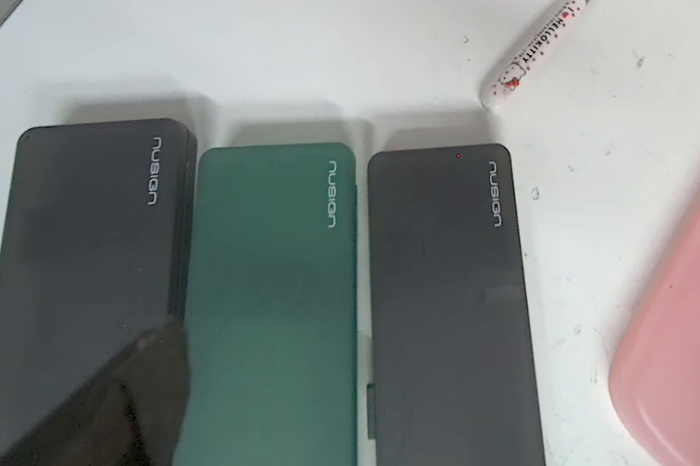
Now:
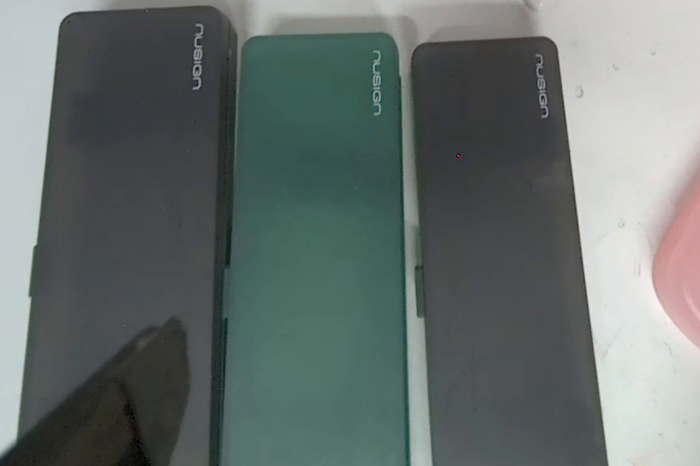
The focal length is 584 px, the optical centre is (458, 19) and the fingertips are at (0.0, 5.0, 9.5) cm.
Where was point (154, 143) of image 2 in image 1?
[106, 261]
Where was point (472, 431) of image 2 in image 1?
out of view
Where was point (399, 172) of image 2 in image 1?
[353, 284]
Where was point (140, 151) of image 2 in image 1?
[92, 270]
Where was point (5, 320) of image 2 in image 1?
out of view
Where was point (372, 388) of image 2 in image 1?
out of view
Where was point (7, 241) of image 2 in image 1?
out of view
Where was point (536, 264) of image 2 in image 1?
[489, 378]
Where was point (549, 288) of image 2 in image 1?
[502, 404]
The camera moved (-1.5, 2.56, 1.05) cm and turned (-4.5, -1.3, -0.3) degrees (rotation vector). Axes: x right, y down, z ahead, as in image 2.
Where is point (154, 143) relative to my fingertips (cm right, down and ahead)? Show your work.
Same point in image 1: (106, 261)
Lens distortion: small, but non-square pixels can throw off triangulation
Depth ≈ 23.9 cm
Right of the camera ≈ -12.4 cm
Down from the camera ≈ 4.8 cm
Offset = (right, down, depth) − fingertips = (-12.4, 4.8, 23.9) − (0.0, 5.0, 9.5) = (-12.4, -0.2, 14.4) cm
Would the fingertips close on that exact spot? no
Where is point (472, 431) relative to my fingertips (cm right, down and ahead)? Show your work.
Same point in image 1: out of view, so can't triangulate
Depth ≈ 22.5 cm
Right of the camera ≈ 0.6 cm
Down from the camera ≈ 14.9 cm
Offset = (right, down, depth) − fingertips = (0.6, 14.9, 22.5) − (0.0, 5.0, 9.5) = (0.6, 9.9, 13.0) cm
Would the fingertips close on that exact spot? no
